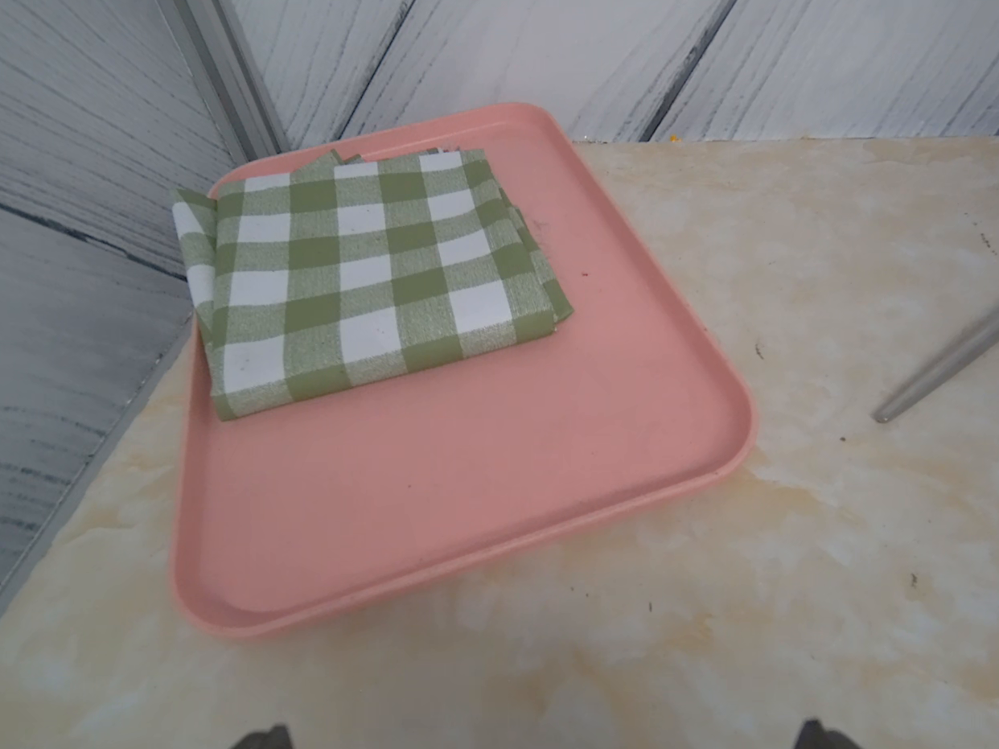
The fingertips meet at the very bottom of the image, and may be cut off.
From the jaws, how far left or right is the pink tray at [446, 499]?
1) 2.8 cm left 2) 2.8 cm right
=> 1
depth of the pink tray at [446, 499]
1) 20.1 cm 2) 32.1 cm 3) 51.4 cm
=> 1
